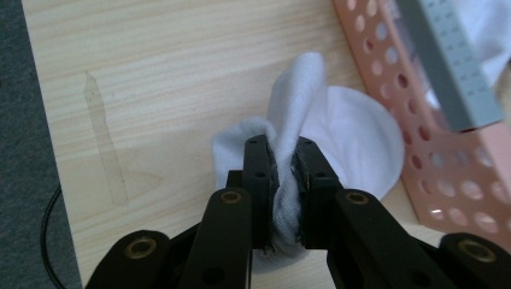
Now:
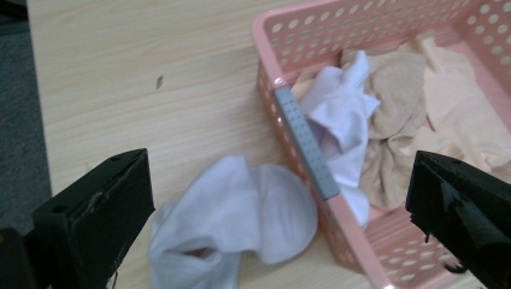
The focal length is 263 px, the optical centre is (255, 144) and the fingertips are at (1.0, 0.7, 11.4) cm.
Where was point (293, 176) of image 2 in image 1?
[373, 103]
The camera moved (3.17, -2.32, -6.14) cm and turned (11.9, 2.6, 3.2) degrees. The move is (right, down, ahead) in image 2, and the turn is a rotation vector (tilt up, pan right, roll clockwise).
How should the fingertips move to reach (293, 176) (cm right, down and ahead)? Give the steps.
Match in image 1: (373, 103)
Lens distortion: small
Without the rotation = (373, 103) rotated by (-11.9, -2.6, -3.2) degrees = (357, 152)
Shift in x = 357 - 293 = 64 px
Pixels from centre = 357 - 255 = 102 px
Depth = (focal length × move right - pixels from centre × move ahead) / shift = (263 × 3.17 - 102 × (-6.14)) / 64 = (833.71 - (-626.28)) / 64 = 1459.99 / 64 = 22.8 cm
Right of the camera = (x - centre x) × depth / focal length = (293 - 255) × 22.8 / 263 = 3.3 cm
Down from the camera = (y - centre y) × depth / focal length = (176 - 144) × 22.8 / 263 = 2.8 cm
Offset = (right, down, depth) - fingertips = (3.3, 2.8, 22.8) - (1.0, 0.7, 11.4) = (2.3, 2.1, 11.4) cm
Would closing now pinch that exact spot? no
